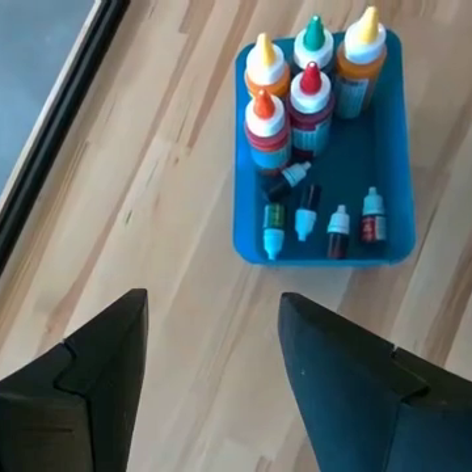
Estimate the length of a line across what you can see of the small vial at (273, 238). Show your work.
Physical span ≈ 4.8 cm
Endpoints: (272, 260), (275, 203)
Apparent span = sqrt((275 - 272)^2 + (260 - 203)^2) = 57 px
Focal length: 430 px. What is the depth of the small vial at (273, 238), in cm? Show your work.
Depth = focal length * physical span / apparent span = 430 * 4.8 / 57 = 36.2 cm
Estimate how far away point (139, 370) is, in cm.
9.3
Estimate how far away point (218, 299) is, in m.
0.382
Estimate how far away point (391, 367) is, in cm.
6.7
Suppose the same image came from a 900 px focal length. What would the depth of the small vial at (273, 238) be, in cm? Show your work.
Depth = focal length * physical span / apparent span = 900 * 4.8 / 57 = 75.8 cm
